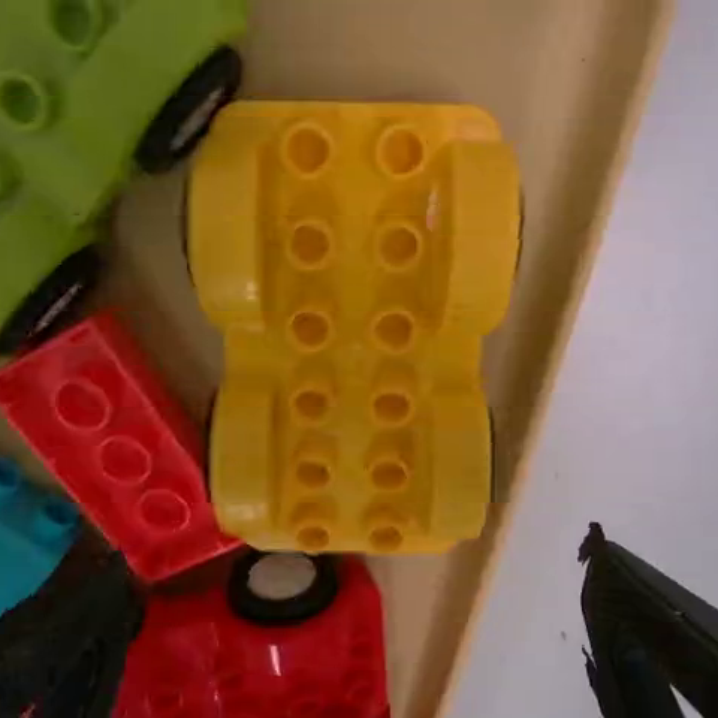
<question>lateral delta fingertips to the red brick at [118, 450]</question>
<answer>Left by 0.055 meters</answer>
<question>Robot, how far forward along the gripper's axis is the red brick at [118, 450] from your fingertips?</question>
<answer>Around 0.041 meters</answer>
